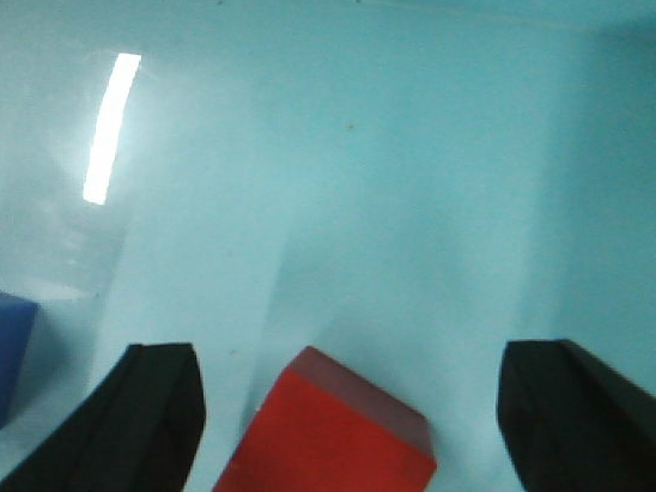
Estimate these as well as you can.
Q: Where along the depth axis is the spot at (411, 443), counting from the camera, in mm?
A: 125 mm
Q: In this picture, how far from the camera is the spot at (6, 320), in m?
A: 0.154 m
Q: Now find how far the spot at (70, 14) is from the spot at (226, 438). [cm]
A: 13.4 cm
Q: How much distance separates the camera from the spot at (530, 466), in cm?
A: 9.6 cm
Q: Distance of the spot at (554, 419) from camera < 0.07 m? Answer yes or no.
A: no
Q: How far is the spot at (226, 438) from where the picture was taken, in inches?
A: 6.5 in
